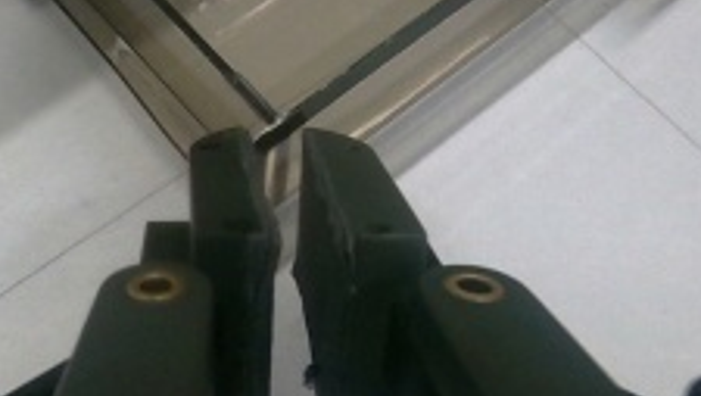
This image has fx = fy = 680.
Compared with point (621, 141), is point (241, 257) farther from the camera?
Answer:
no
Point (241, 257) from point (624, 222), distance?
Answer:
approx. 8.6 cm
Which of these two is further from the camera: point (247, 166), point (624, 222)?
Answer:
point (624, 222)
